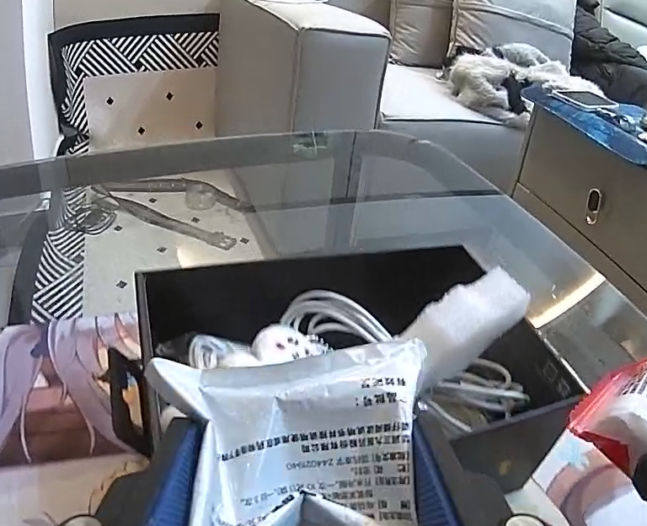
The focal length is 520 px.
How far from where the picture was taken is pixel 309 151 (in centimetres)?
59.6

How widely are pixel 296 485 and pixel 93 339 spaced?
0.731ft

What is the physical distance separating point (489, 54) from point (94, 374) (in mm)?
1210

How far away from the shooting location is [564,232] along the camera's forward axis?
33.93 inches

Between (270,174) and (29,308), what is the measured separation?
1.064ft

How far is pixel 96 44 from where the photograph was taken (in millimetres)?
1361

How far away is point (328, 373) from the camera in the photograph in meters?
0.126

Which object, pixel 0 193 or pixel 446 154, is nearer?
pixel 0 193

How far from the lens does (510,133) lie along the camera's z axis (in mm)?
1123

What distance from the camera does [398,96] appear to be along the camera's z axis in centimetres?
114.1

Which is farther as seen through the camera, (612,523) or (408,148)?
(408,148)

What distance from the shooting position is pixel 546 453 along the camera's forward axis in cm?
21.8

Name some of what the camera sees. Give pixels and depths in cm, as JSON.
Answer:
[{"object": "crumpled silver packet", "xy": [302, 427], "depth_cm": 12.1}]

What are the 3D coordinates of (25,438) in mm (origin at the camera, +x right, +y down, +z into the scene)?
(-153, 89, 223)

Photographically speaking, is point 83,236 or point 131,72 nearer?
point 83,236

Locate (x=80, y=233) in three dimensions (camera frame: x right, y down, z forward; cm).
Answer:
(-20.4, -2.7, 40.2)

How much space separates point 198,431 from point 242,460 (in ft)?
0.043

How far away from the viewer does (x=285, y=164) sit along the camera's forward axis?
0.589 meters
